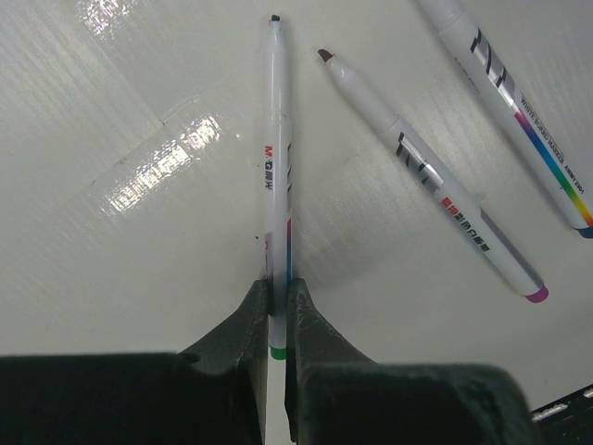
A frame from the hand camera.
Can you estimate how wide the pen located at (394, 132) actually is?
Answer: 1.0 cm
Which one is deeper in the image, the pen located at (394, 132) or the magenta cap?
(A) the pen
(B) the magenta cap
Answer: (B)
